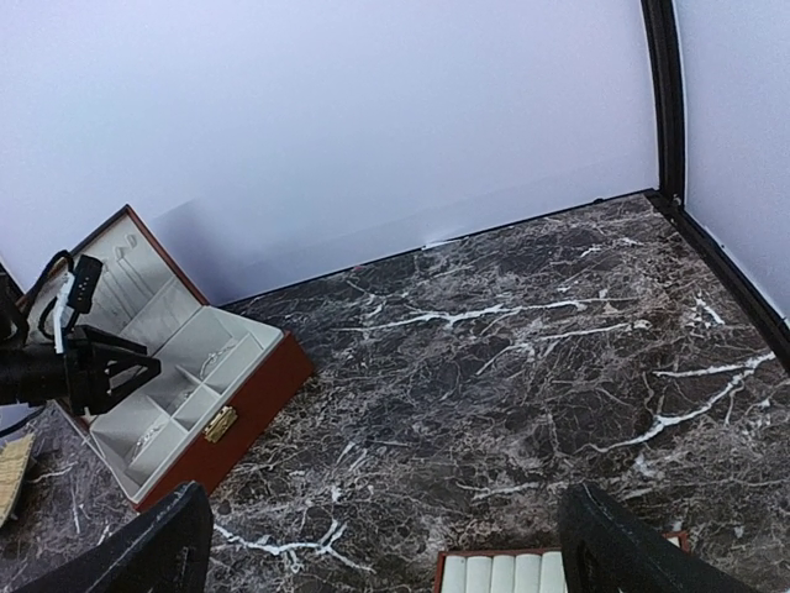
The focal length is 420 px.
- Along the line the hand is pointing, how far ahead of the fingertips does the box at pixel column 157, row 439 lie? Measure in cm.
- Looks like 22.4 cm.
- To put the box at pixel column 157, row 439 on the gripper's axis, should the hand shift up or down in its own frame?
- It's down.
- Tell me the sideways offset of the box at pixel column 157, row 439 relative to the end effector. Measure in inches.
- Close to 9.6 in left.
